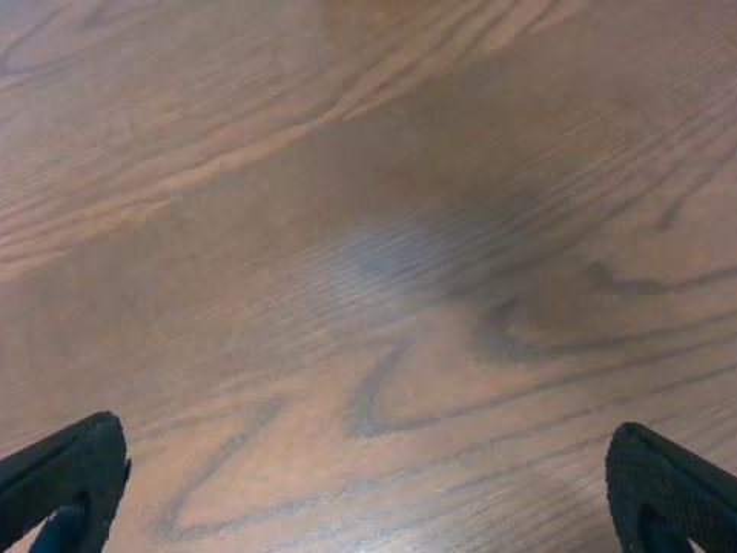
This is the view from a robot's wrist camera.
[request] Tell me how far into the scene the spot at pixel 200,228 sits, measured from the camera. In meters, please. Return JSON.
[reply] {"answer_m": 0.375}
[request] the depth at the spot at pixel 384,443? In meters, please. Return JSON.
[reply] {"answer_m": 0.299}
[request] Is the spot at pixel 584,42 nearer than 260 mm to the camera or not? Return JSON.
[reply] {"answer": false}
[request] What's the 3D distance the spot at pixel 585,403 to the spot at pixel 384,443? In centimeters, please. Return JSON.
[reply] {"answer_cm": 11.8}
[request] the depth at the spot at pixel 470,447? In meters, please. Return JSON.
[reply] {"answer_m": 0.289}
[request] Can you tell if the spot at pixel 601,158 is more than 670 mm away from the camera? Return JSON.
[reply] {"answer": false}
